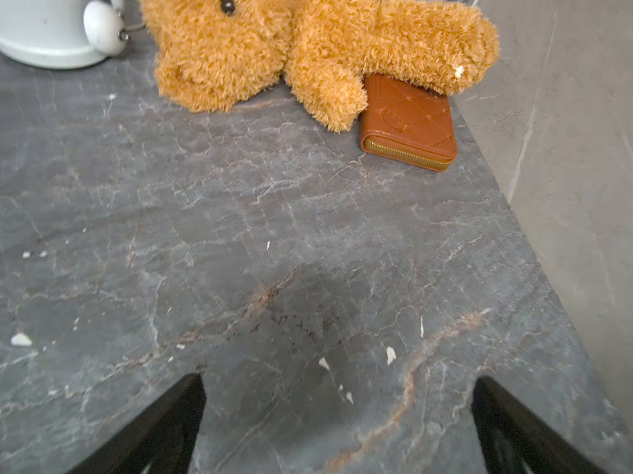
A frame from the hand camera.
Ignoring sideways offset, the brown wallet is ahead of the fingertips along the gripper's axis by 235 mm.
Seen from the camera, the white alarm clock lies at a depth of 197 mm.
The Euclidean distance from the gripper fingertips to the teddy bear is 263 mm.
Measured sideways from the fingers, the position of the brown wallet is 67 mm right.
